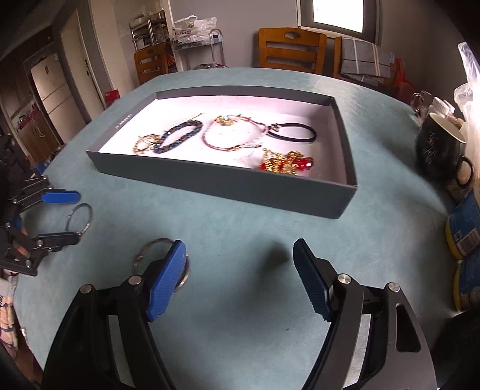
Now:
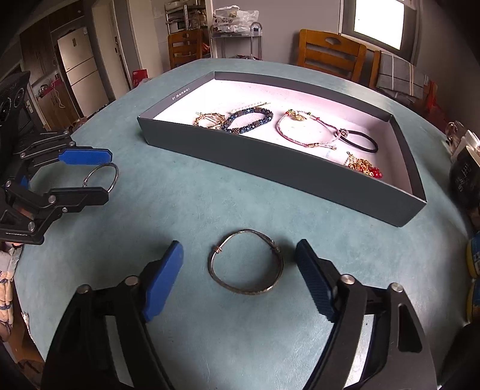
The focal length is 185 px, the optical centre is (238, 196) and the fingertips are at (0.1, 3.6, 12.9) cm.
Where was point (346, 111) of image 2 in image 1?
[282, 104]
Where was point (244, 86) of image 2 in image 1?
[183, 101]
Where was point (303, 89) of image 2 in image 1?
[236, 92]
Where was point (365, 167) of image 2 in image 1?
[288, 161]
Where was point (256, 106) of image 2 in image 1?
[189, 119]
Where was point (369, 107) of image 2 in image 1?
[307, 96]
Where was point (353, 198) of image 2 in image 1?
[264, 197]
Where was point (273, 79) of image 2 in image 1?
[209, 88]
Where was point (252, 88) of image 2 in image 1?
[189, 101]
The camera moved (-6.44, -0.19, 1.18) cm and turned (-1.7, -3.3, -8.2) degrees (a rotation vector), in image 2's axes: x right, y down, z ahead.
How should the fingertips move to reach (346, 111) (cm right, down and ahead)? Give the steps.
Same point in image 1: (282, 104)
Lens distortion: too large to triangulate
Depth by eye ≈ 21.4 cm
Right of the camera ≈ 15.7 cm
Down from the camera ≈ -12.4 cm
From the fingertips = (right, down, depth) - fingertips = (15.7, -12.4, 21.4) - (0.1, 3.6, 12.9) = (15.6, -16.0, 8.5) cm
Between the fingers? no
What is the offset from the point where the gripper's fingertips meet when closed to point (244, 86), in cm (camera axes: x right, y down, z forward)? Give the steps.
Same point in image 1: (183, 101)
Lens distortion: too large to triangulate
Depth by eye ≈ 26.0 cm
Right of the camera ≈ 1.1 cm
Down from the camera ≈ -17.7 cm
From the fingertips = (right, down, depth) - fingertips = (1.1, -17.7, 26.0) - (0.1, 3.6, 12.9) = (1.0, -21.3, 13.1) cm
Between the fingers? no
